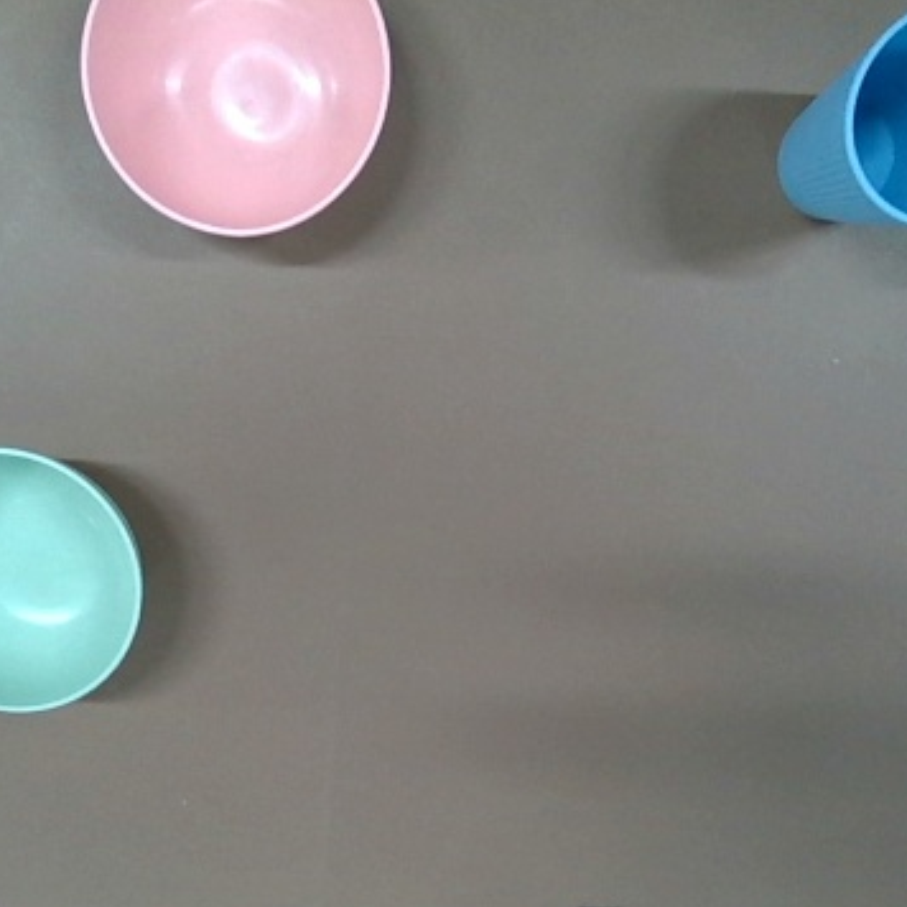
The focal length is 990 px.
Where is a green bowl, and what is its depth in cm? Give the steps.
Pixel: (6, 561)
Edge pixels: (7, 449), (7, 709)
Apparent size = 709 - 449 = 260 px
True size ≈ 13.3 cm
Depth = focal length * true size / apparent size = 990 * 13.3 / 260 = 50.6 cm
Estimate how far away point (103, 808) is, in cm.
57.4
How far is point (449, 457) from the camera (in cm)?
51.6
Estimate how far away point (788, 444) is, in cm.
50.7
